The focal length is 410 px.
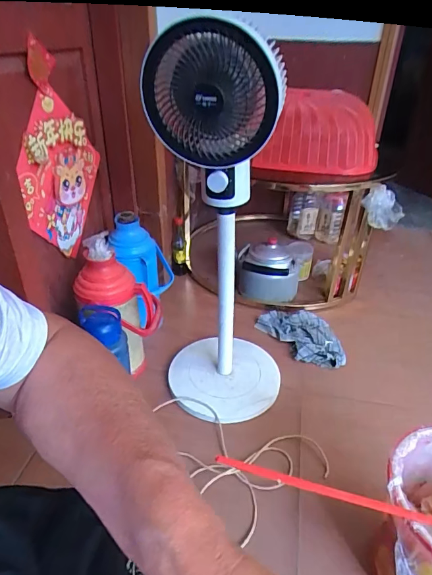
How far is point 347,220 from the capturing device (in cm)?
135.2

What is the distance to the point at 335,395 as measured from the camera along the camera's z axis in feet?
3.539

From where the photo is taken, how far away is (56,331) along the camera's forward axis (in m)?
0.335

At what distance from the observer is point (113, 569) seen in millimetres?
327

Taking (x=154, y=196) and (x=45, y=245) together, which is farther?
(x=154, y=196)

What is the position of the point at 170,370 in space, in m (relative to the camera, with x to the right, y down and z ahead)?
(-0.126, 0.231, 1.133)

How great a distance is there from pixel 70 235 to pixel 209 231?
0.809m

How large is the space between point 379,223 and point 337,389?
0.523 metres

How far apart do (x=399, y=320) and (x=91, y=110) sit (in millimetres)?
1093

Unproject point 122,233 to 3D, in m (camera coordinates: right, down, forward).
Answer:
(-0.247, -0.144, 1.073)

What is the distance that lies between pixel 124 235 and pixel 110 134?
0.951ft

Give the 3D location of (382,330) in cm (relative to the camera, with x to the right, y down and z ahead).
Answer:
(51.4, 13.3, 124.9)

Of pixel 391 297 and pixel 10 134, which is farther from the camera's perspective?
pixel 391 297

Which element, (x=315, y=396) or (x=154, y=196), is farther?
(x=154, y=196)

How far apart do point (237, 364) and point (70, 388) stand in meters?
0.849

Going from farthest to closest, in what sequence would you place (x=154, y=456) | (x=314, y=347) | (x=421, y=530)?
(x=314, y=347) → (x=421, y=530) → (x=154, y=456)

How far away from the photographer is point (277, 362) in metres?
1.178

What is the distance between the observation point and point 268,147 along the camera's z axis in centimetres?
142.7

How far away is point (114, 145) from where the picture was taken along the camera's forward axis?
1123mm

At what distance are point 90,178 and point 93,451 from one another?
38.00 inches

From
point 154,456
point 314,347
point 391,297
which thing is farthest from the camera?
point 391,297

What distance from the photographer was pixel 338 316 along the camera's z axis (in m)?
1.333

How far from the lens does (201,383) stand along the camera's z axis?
1065mm
